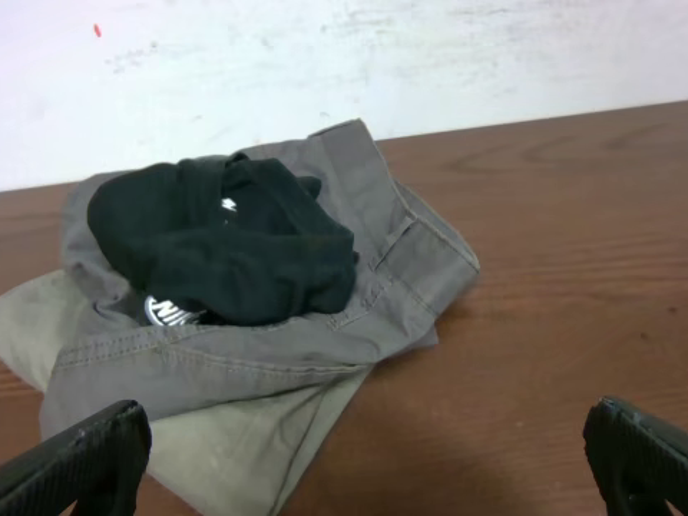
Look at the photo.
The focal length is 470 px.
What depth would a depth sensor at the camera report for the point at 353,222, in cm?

34.0 cm.

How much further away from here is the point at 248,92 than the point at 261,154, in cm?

Looks like 15.3 cm.

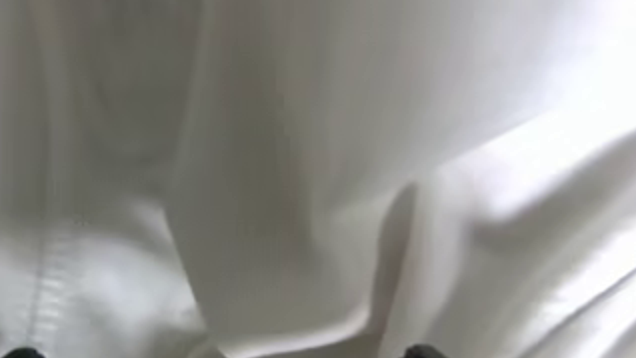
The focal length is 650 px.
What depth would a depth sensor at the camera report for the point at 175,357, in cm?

14.8 cm.

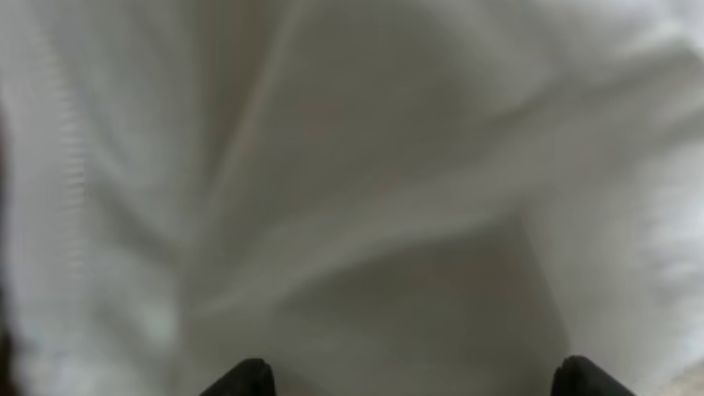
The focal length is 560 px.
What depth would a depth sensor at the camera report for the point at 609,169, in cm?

12.2 cm.

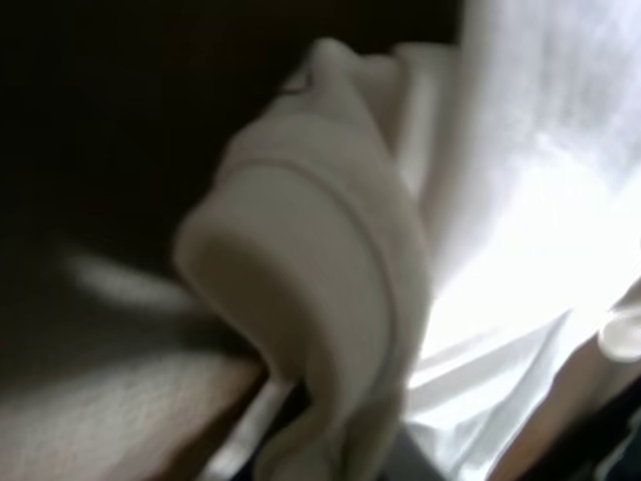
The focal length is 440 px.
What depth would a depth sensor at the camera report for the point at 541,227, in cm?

13.2 cm.

